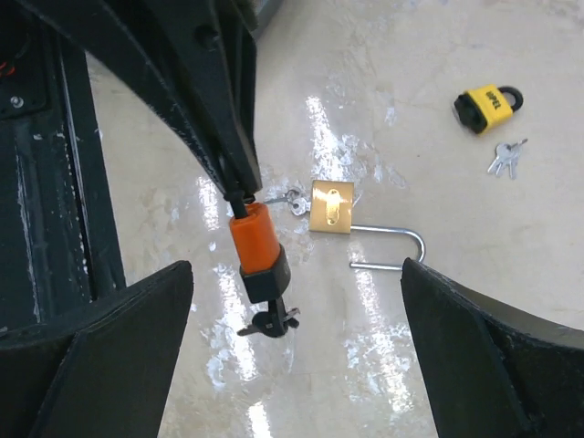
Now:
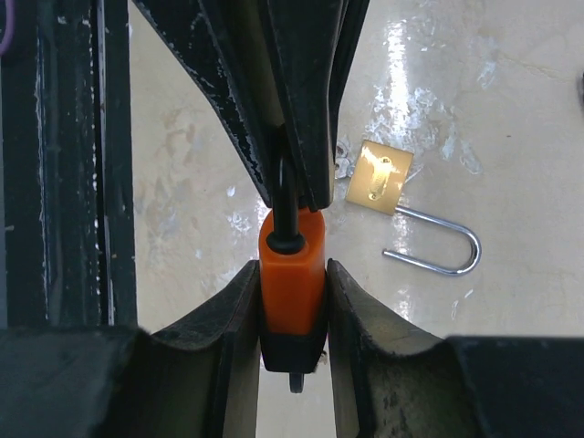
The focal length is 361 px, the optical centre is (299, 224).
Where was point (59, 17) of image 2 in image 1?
[35, 135]
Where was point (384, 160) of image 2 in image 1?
[332, 191]
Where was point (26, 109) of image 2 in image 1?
[10, 216]
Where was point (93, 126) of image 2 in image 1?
[77, 218]
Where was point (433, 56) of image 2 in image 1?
[349, 110]
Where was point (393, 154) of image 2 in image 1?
[338, 186]
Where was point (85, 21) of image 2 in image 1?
[59, 134]
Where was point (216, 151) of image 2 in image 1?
[193, 216]
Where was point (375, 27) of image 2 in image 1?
[301, 98]
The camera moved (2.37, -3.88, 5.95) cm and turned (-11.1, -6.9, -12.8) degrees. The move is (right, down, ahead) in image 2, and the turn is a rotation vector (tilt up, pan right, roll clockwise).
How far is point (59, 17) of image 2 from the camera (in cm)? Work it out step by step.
Same point in image 1: (35, 135)
Lens distortion: small
Without the rotation = (35, 135) rotated by (11.1, 6.9, 12.8) degrees = (111, 13)
Parallax in x = 111 - 59 = 52 px
Pixels from centre = 111 - 299 = -188 px
Depth = (focal length * move right - pixels from centre * move ahead) / parallax = (361 * 2.37 - (-188) * 5.95) / 52 = (855.57 - (-1118.6)) / 52 = 1974.17 / 52 = 38.0 cm
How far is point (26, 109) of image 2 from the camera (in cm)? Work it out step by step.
Same point in image 1: (10, 216)
Lens distortion: small
Without the rotation = (10, 216) rotated by (11.1, 6.9, 12.8) degrees = (82, 92)
Parallax in x = 82 - 26 = 56 px
Pixels from centre = 82 - 299 = -217 px
Depth = (focal length * move right - pixels from centre * move ahead) / parallax = (361 * 2.37 - (-217) * 5.95) / 56 = (855.57 - (-1291.15)) / 56 = 2146.72 / 56 = 38.3 cm
